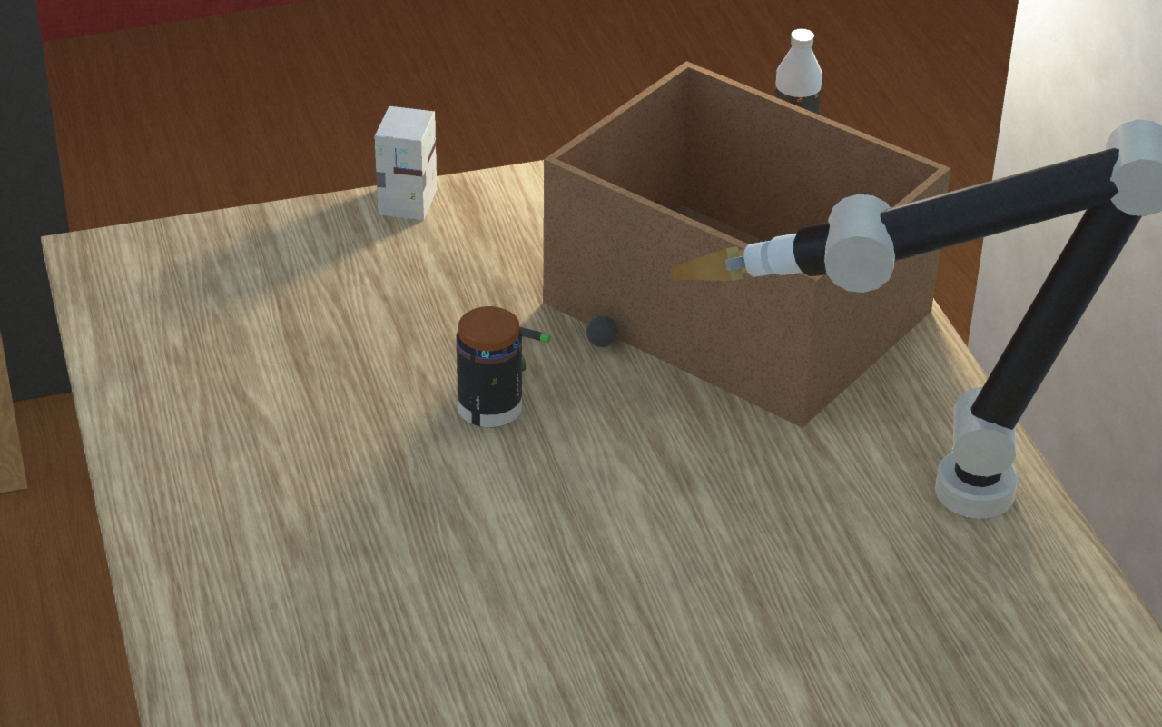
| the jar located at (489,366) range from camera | 2.77 m |
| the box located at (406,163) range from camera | 3.13 m |
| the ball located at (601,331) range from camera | 2.94 m |
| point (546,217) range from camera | 2.95 m |
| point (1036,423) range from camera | 3.57 m |
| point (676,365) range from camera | 2.94 m |
